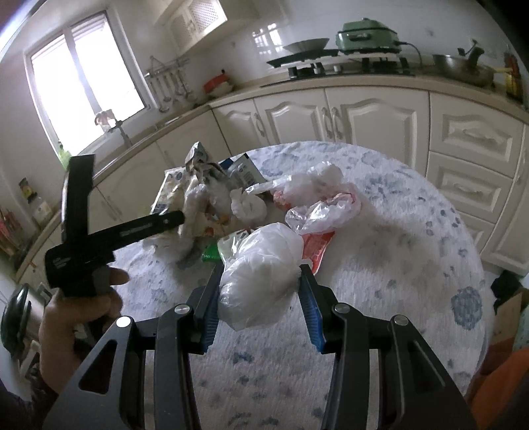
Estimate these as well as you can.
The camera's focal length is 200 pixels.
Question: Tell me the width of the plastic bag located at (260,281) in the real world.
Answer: 4.1 centimetres

